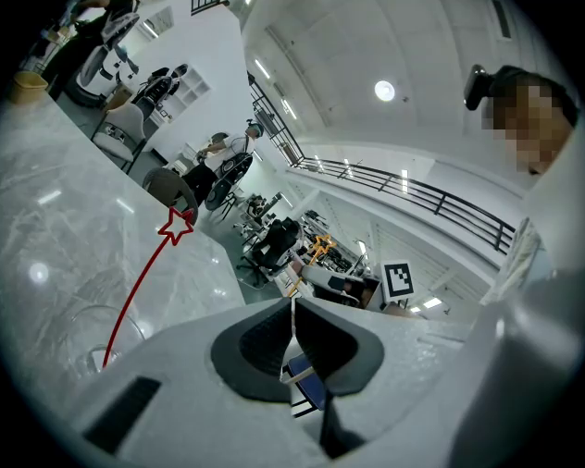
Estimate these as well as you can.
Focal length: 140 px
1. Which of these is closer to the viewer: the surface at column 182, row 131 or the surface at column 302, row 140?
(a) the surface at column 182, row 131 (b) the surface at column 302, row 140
a
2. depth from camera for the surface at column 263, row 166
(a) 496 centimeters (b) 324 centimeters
a
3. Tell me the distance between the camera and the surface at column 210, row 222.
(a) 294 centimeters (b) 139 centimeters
a
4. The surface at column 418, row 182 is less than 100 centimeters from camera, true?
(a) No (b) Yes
a
